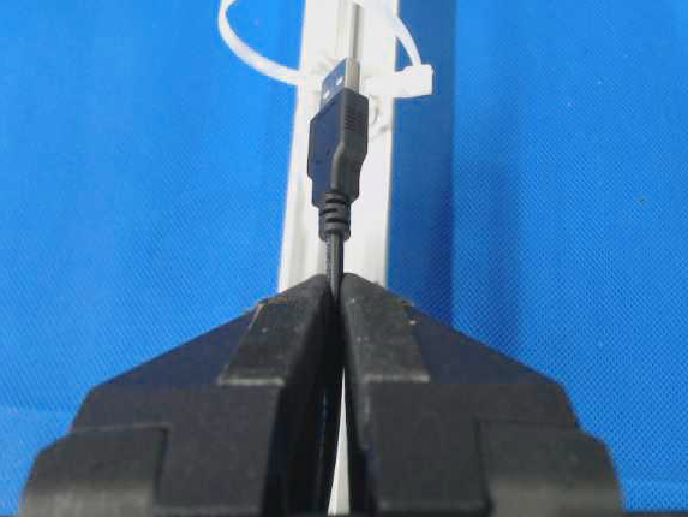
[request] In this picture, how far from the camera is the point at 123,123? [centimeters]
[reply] 25.9 cm from the camera.
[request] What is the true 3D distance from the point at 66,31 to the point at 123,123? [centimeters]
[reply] Close to 4.4 cm.
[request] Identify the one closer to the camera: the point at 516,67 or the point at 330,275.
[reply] I'd say the point at 330,275.
